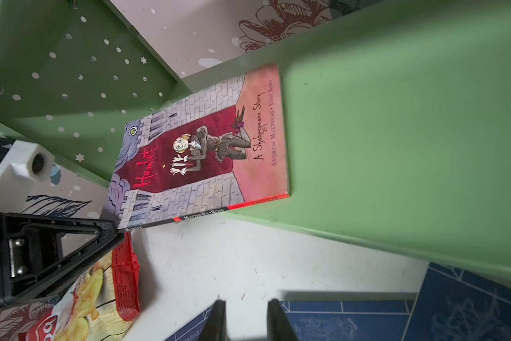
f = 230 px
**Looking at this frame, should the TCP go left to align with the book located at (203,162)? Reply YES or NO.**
YES

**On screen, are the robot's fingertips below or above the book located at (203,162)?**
Below

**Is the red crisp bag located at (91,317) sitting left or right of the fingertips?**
Left

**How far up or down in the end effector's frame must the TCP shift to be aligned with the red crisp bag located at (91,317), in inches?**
8.9 in down

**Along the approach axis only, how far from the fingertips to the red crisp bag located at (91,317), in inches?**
~5.9 in

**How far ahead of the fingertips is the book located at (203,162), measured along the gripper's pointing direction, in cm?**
~12.6 cm

